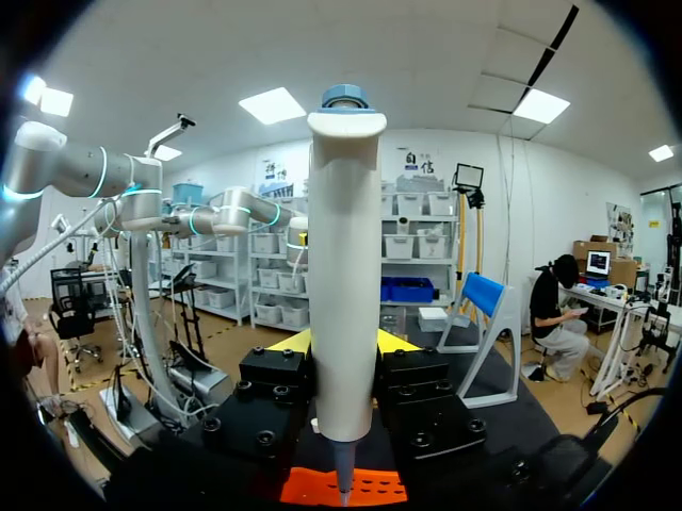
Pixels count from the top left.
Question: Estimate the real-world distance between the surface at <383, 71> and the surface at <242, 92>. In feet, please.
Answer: 4.7 feet

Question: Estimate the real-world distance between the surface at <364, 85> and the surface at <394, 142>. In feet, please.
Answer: 3.2 feet

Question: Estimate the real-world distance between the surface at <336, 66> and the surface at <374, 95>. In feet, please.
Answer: 1.9 feet

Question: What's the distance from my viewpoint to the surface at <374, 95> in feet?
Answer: 6.4 feet

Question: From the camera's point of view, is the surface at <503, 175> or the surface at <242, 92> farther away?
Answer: The surface at <503, 175>

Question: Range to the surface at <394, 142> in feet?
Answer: 8.7 feet

